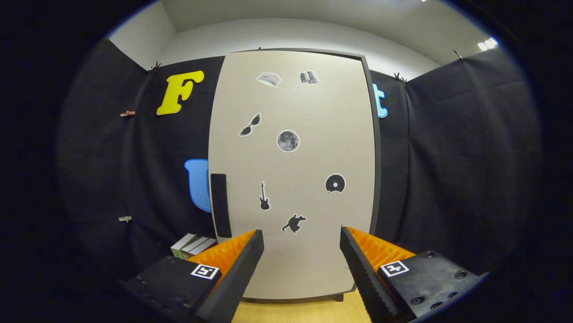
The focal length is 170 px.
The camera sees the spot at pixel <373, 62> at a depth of 96.4 centimetres.
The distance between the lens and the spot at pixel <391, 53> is 100.0 centimetres.
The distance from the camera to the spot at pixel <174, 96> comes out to 71.2 centimetres.
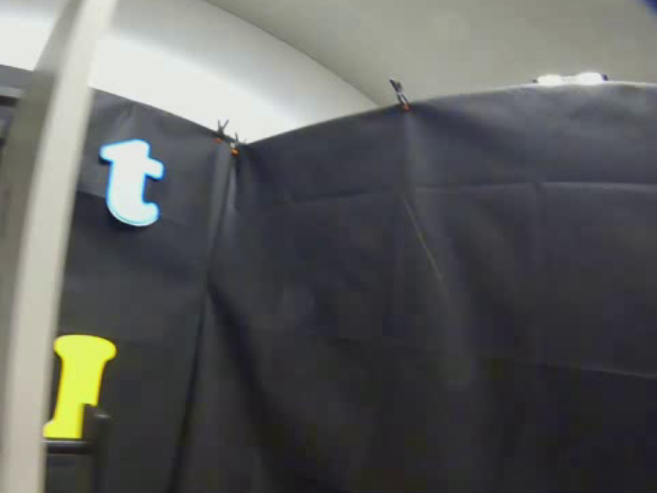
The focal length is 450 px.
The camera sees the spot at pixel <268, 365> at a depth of 97.1 centimetres.
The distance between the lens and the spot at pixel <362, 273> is 90.6 centimetres.
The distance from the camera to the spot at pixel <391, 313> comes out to 83.7 centimetres.
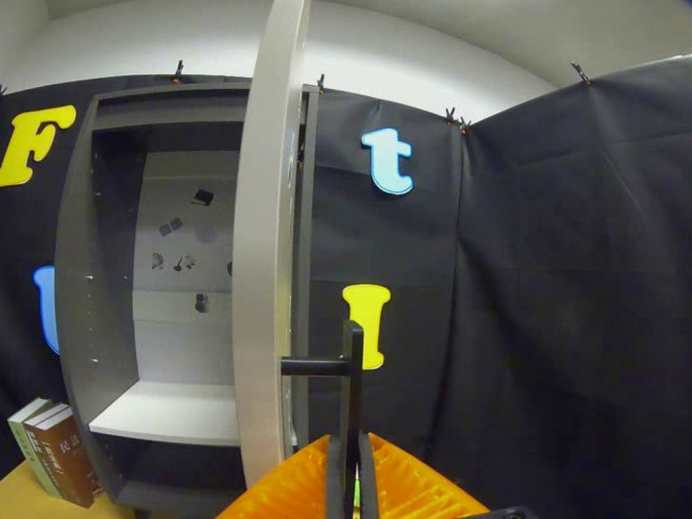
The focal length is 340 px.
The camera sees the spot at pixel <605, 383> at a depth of 55.1 centimetres.
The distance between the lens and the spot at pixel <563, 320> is 70.1 centimetres.
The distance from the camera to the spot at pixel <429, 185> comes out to 108.5 centimetres.
